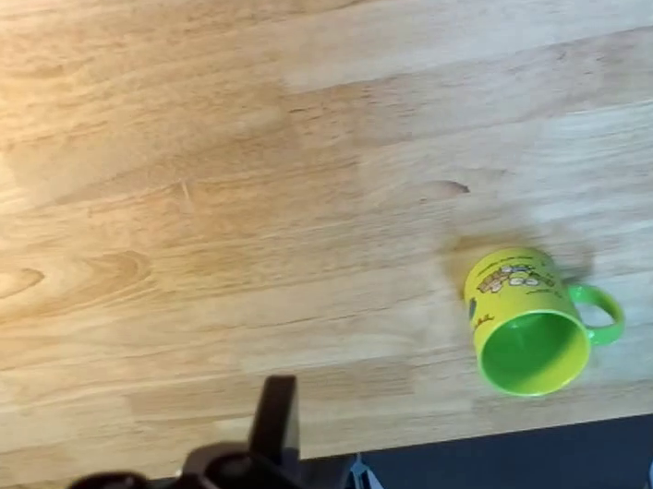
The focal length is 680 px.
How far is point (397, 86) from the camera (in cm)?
49.7
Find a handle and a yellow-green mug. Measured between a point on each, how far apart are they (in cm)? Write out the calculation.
Handle: at (588, 294), depth ≈ 56.2 cm
Yellow-green mug: at (535, 338), depth ≈ 58.6 cm
Difference across the image ≈ 5.3 cm
Depth difference = 58.6 - 56.2 = 2.4 cm
Straight-line distance = sqrt(difference across the image^2 + depth difference^2) = sqrt(5.3^2 + 2.4^2) = 5.8 cm
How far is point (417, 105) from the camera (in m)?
0.505
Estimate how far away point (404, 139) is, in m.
0.520
